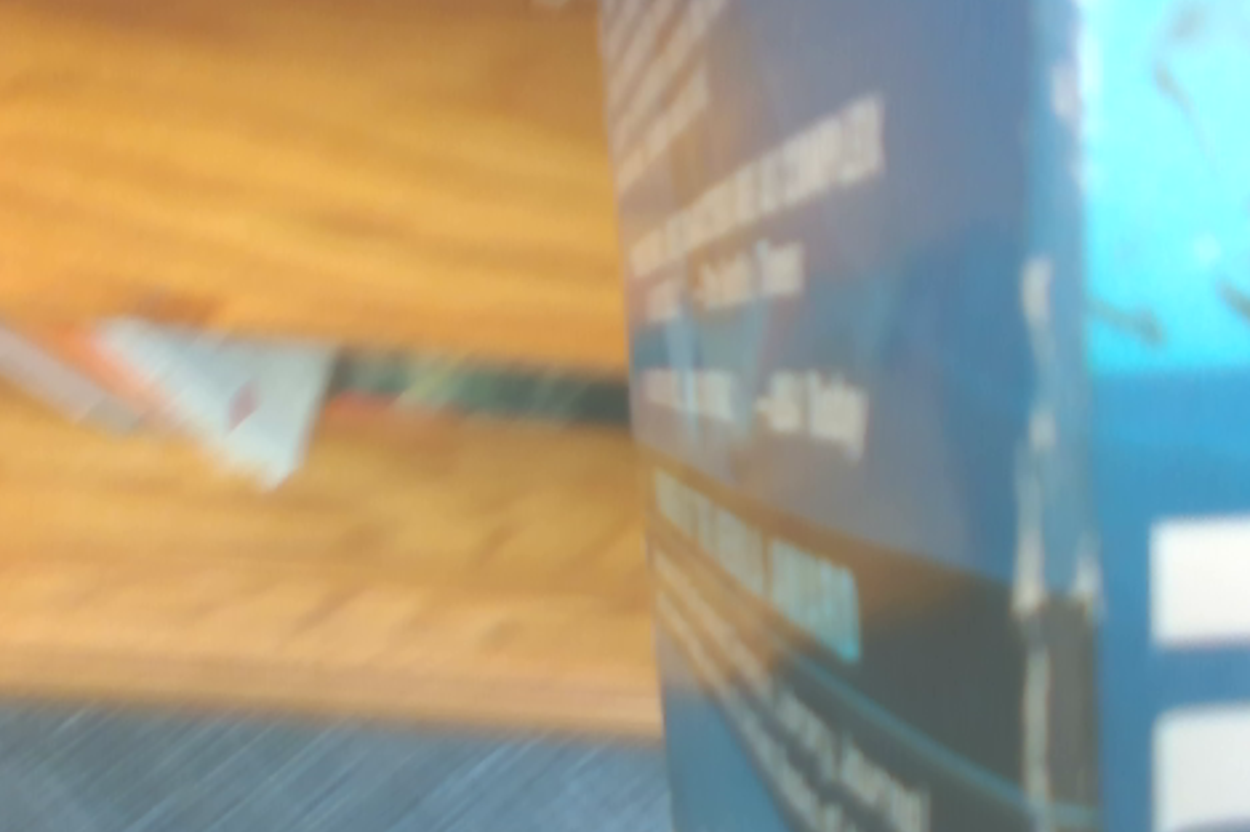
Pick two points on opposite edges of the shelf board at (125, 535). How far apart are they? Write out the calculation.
Physical size ≈ 17.3 cm
Edges: (116, 697), (131, 439)
Size in the image = √((131 − 116)² + (697 − 439)²) = 258 px
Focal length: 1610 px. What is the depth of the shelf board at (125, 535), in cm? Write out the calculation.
Distance from the camera = focal length × physical size / size in the image = 1610 × 17.3 / 258 = 108.0 cm
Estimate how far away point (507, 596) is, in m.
1.10
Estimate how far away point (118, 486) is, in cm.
107.2
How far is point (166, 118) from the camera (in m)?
0.71
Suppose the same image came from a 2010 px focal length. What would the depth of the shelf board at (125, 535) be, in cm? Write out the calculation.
Distance from the camera = focal length × physical size / size in the image = 2010 × 17.3 / 258 = 134.8 cm
